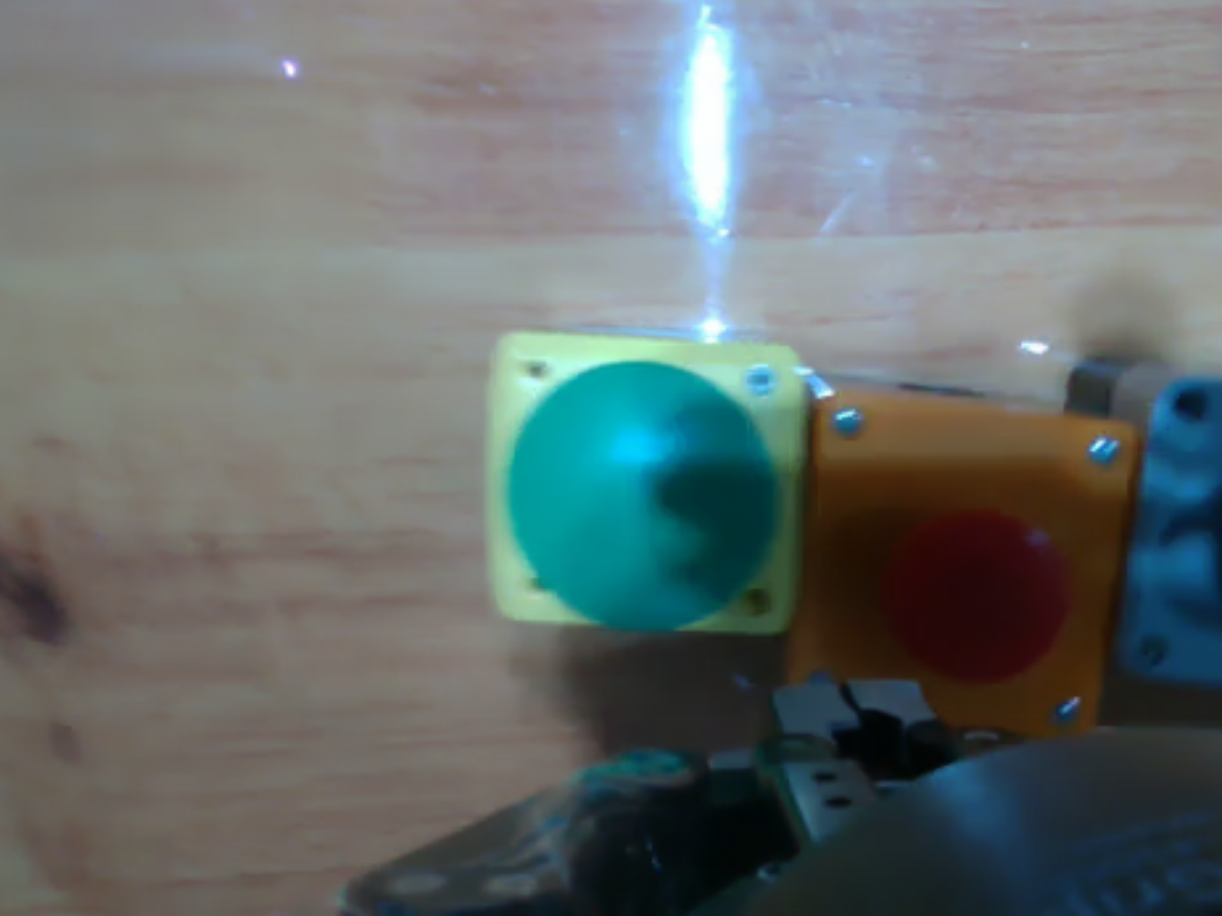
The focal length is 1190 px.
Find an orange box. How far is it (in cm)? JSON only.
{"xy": [969, 492], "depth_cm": 28.1}
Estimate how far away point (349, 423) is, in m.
0.35
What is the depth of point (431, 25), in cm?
33.4
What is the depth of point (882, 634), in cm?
28.7
